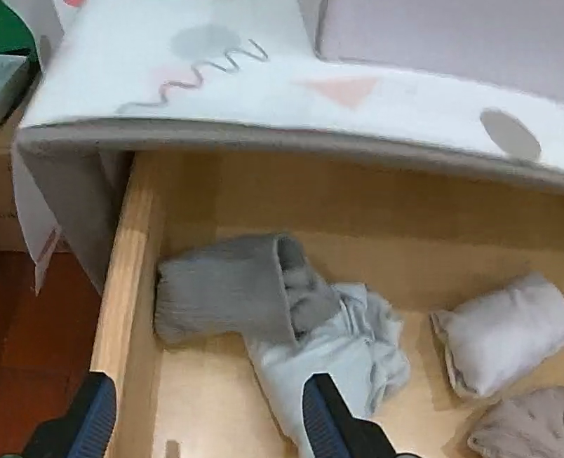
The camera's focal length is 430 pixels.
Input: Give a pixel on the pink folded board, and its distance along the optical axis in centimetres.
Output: Not in frame
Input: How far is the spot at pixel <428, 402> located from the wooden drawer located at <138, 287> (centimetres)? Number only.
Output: 19.1
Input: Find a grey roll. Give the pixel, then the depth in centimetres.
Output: <229, 287>, 21.1 cm
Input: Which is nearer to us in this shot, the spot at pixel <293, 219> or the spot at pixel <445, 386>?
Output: spot at pixel <445, 386>
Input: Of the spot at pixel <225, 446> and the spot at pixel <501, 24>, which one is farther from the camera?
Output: spot at pixel <225, 446>
